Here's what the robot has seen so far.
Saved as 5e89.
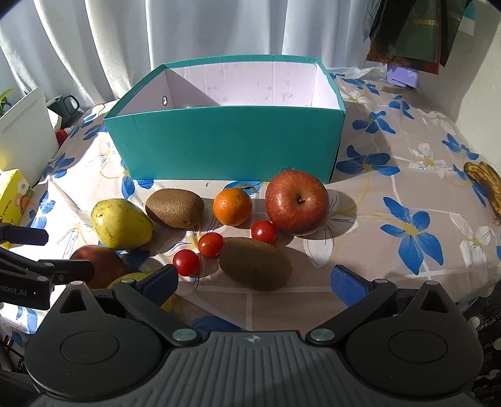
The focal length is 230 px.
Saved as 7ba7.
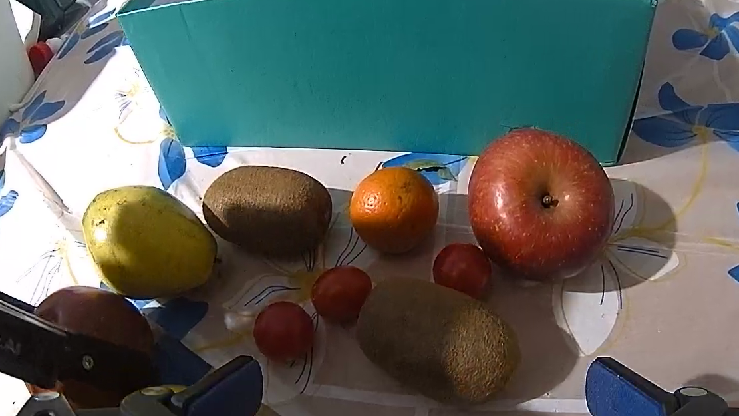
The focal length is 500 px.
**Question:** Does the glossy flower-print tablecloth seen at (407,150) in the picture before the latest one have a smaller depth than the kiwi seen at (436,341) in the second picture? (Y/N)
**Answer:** N

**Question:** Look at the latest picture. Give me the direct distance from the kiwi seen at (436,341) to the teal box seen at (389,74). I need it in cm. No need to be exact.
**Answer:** approx. 13cm

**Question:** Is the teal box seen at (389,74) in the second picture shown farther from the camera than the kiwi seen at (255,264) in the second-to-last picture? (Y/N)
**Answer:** Y

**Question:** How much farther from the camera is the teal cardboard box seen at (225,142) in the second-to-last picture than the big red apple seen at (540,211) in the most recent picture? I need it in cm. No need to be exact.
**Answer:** 5cm

